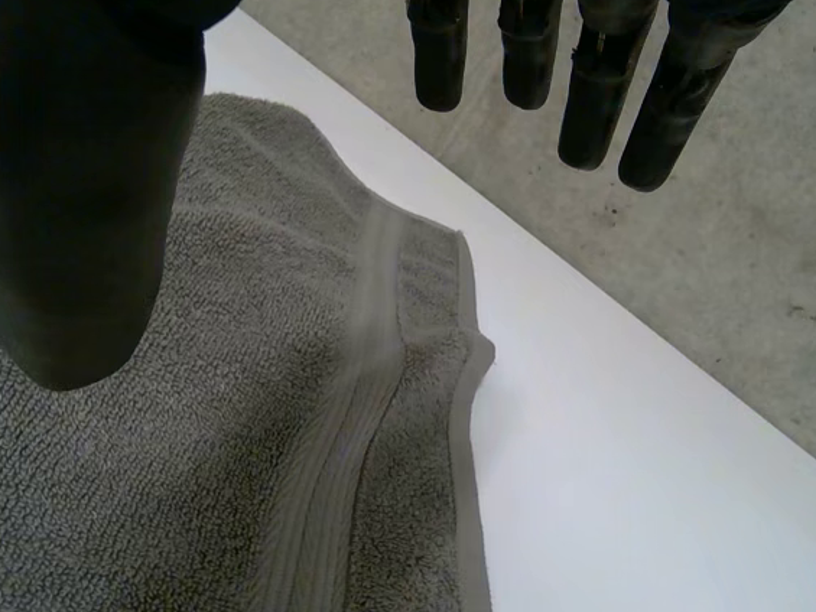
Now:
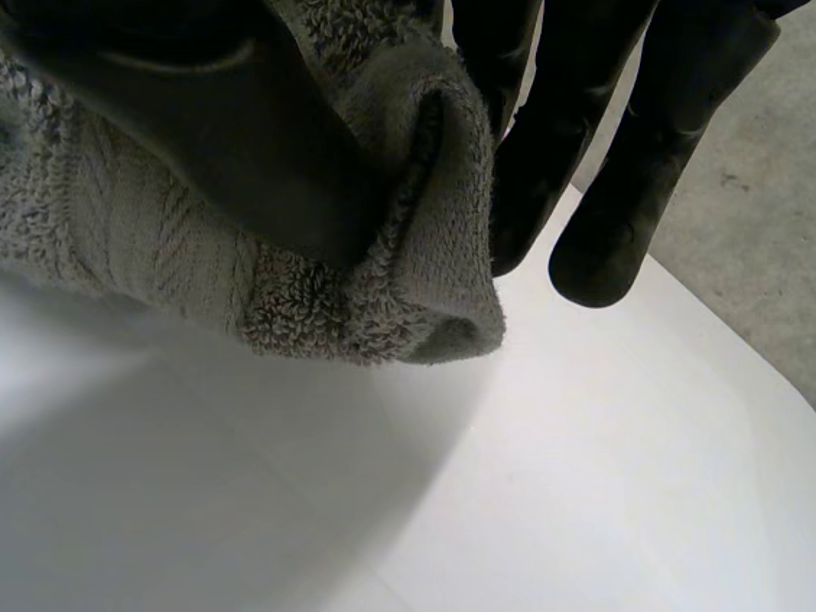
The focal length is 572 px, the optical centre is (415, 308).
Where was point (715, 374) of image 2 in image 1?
[800, 529]
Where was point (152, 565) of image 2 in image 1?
out of view
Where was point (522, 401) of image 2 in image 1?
out of view
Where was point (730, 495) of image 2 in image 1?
out of view
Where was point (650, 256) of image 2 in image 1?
[720, 383]
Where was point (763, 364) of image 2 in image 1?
out of view
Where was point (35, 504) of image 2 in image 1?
out of view
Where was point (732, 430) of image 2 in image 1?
out of view
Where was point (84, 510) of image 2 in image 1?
out of view
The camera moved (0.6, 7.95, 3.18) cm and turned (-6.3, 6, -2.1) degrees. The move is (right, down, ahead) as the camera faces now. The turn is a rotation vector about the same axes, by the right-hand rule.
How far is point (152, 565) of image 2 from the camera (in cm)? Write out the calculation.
Same point in image 1: out of view, so can't triangulate
Depth ≈ 12.4 cm
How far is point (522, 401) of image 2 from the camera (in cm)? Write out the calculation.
Same point in image 1: out of view, so can't triangulate
Depth ≈ 25.7 cm
